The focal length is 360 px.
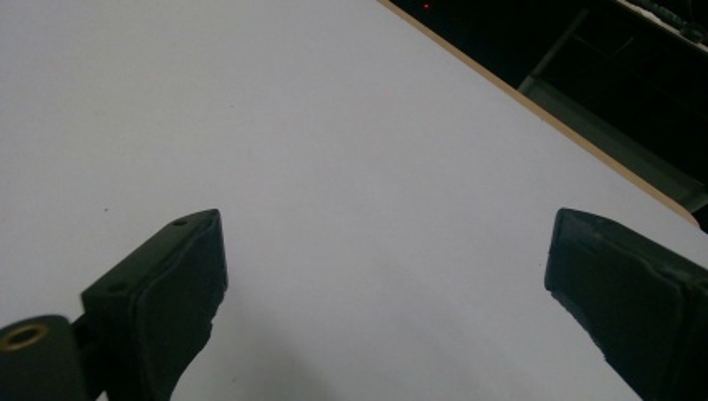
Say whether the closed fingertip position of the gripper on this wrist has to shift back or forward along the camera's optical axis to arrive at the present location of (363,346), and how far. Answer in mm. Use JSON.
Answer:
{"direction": "forward", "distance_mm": 29}

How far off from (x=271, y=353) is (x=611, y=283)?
10.5 cm

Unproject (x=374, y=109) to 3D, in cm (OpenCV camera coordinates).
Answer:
(1.6, -6.7, 26.6)

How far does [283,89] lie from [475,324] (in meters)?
0.18

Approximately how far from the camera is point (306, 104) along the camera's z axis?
0.783 ft

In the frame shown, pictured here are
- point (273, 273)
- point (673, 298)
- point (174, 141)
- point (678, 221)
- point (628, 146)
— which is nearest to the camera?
point (673, 298)

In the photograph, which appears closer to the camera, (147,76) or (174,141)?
(174,141)

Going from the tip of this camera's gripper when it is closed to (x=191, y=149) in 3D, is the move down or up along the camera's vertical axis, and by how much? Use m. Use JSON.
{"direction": "up", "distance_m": 0.031}

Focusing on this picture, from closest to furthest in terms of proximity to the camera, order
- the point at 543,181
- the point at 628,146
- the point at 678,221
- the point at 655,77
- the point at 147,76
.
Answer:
the point at 147,76, the point at 543,181, the point at 678,221, the point at 655,77, the point at 628,146

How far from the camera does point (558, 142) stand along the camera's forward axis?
35.6cm

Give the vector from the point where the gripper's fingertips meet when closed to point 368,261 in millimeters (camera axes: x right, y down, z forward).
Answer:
(-2, 22, 57)

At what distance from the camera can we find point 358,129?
0.24 metres

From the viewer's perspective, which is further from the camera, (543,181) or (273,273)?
(543,181)

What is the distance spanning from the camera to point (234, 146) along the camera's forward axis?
7.42 inches

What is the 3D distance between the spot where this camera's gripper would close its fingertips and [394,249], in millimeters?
72

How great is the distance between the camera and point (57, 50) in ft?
0.62

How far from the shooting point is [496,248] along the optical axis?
0.21 meters

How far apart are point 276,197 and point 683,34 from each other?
4.334 ft

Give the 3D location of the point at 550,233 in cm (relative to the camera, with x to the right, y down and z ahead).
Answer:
(13.2, 2.2, 24.2)

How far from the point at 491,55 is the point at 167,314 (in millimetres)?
1720

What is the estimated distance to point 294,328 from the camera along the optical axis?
0.447 feet

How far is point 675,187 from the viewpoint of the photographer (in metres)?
1.39

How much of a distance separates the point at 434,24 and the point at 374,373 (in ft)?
6.22

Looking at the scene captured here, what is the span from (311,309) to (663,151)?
174.7 centimetres

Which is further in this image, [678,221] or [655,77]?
[655,77]

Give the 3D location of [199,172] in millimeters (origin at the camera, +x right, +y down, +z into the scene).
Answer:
(-72, -13, 169)

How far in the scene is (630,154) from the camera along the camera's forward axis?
1.45 metres
